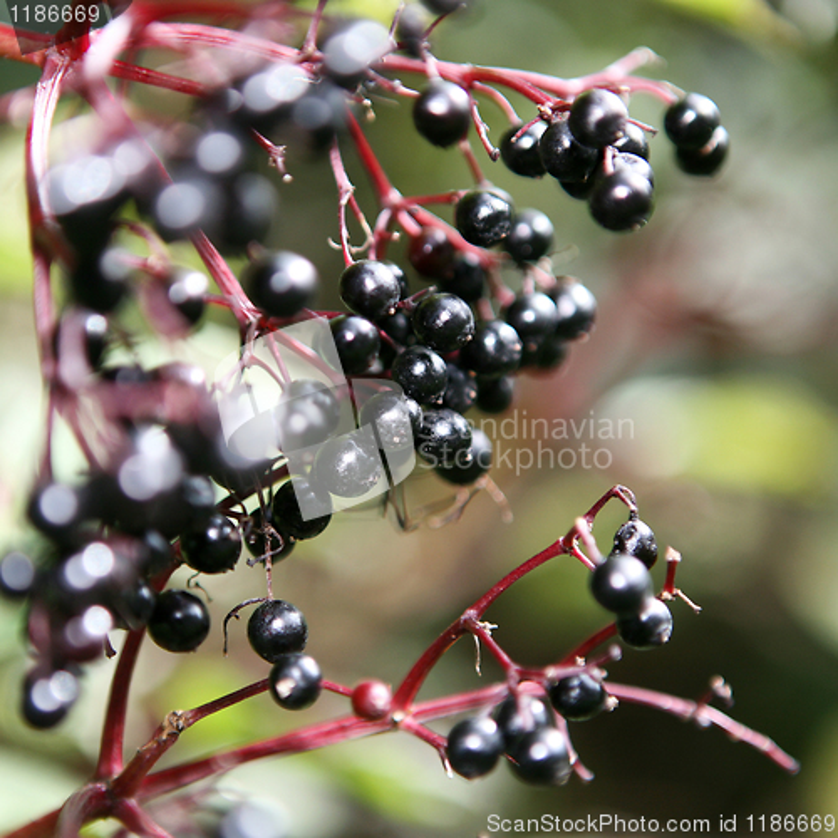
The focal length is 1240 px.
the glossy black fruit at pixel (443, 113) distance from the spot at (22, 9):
4cm
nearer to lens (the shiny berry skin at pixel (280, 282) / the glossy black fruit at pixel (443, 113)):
the shiny berry skin
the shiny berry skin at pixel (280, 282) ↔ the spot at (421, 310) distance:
2cm
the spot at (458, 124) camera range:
12cm
